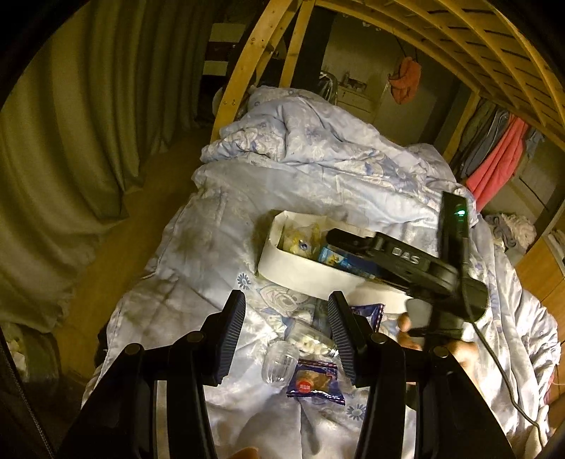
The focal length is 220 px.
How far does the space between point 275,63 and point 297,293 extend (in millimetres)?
1018

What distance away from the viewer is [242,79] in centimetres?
52.5

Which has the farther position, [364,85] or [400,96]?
[364,85]

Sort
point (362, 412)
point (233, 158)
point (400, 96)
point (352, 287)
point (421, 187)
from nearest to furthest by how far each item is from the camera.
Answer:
point (362, 412), point (352, 287), point (233, 158), point (421, 187), point (400, 96)

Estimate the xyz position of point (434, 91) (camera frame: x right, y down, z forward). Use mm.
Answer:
(1615, -1648, 1545)

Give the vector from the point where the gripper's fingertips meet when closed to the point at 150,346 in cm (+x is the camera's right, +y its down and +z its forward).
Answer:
(-13.2, 6.7, 3.0)

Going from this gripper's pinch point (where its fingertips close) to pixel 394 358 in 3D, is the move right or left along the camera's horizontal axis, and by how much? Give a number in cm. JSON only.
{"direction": "right", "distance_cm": 3.9}

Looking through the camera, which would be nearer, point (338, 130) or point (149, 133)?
point (338, 130)

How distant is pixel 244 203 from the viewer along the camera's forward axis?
42.1 cm

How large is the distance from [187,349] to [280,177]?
0.482 meters

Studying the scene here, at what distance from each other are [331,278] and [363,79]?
2.216m

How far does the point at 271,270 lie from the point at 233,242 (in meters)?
0.092

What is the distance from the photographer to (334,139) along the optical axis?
551 mm

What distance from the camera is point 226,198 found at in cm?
41.7

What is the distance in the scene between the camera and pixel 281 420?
176mm

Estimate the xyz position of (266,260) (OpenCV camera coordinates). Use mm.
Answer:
(-29, 27, 302)

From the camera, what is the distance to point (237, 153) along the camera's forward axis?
51.4 centimetres

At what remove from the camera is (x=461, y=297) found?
0.427 feet

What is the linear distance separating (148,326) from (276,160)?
18.70 inches

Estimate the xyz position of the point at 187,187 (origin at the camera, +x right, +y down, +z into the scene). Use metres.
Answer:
(-0.573, -0.306, 1.118)

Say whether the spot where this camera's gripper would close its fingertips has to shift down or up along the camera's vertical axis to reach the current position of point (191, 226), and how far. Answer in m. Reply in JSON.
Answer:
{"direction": "up", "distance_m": 0.060}

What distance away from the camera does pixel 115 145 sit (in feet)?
2.291

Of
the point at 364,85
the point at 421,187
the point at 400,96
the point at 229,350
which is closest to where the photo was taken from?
the point at 229,350

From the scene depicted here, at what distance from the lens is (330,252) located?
33.6 cm

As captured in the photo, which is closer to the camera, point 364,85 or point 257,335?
point 257,335

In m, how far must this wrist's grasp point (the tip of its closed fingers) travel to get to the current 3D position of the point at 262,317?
0.168

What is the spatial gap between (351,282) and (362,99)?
1.845 metres
